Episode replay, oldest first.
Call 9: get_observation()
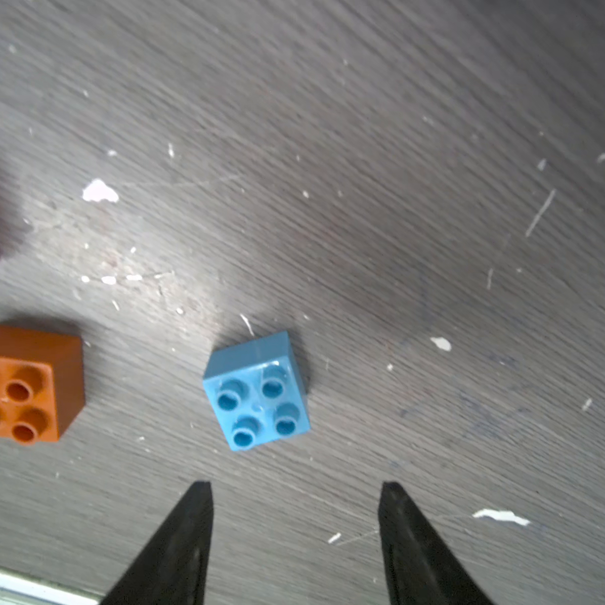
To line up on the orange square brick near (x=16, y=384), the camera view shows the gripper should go up.
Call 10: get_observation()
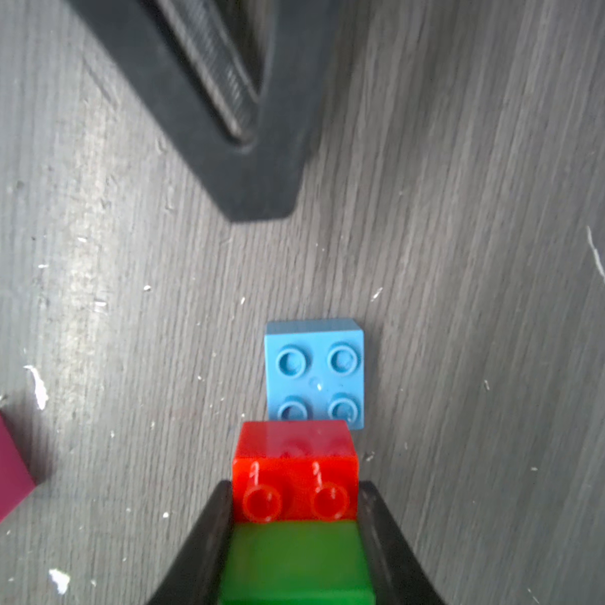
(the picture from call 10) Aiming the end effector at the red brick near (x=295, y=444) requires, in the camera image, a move up.
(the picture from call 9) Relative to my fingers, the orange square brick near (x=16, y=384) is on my left.
